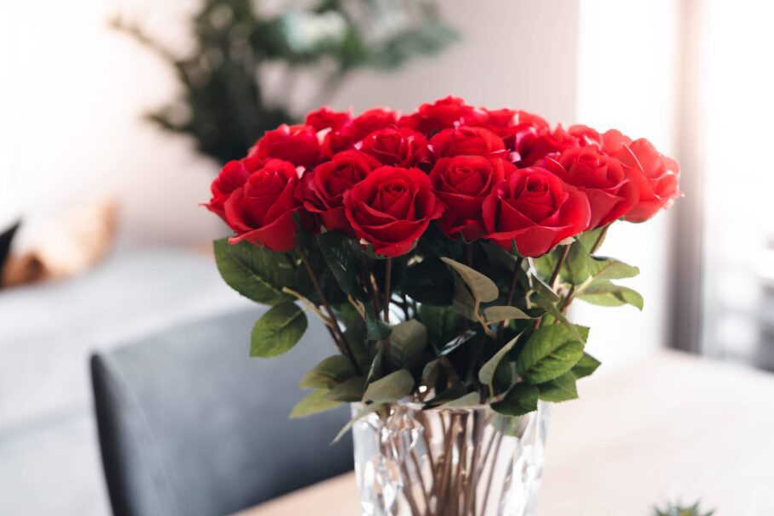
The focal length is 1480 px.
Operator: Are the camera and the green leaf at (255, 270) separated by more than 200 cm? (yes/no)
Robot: no
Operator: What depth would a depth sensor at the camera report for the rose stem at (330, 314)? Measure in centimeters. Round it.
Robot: 115 cm or so.
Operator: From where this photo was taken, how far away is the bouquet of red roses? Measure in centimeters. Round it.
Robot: Roughly 110 cm.
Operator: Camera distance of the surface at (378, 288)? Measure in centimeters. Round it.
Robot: 112 cm.
